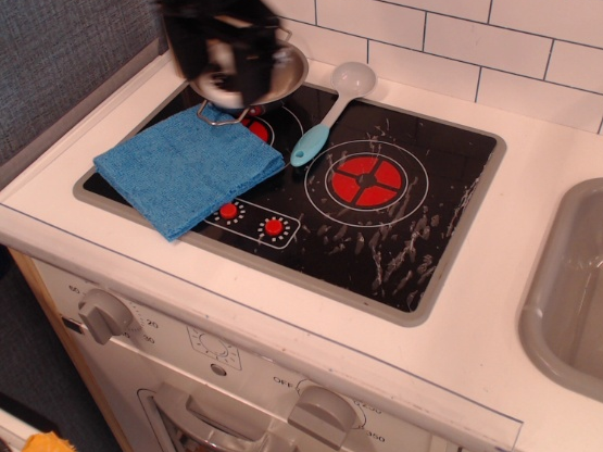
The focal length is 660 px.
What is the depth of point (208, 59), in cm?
44.7
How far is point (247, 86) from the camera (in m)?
0.401
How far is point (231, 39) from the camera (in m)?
0.398
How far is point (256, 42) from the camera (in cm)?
38.6
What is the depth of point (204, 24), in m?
0.407
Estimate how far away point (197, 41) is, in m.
0.432
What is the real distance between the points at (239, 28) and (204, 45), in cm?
4.9
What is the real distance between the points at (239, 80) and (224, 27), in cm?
3.3
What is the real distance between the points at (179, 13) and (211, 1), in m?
0.043
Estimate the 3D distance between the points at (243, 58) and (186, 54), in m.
0.064
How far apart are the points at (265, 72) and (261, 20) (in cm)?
5.2
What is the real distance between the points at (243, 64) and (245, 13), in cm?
2.9
